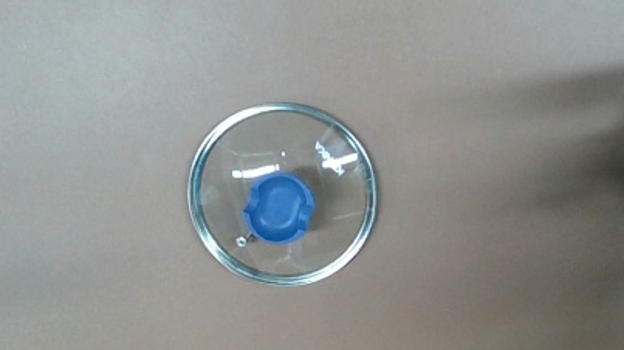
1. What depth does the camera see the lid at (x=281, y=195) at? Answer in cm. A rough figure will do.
51 cm
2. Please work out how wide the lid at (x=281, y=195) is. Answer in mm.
173 mm
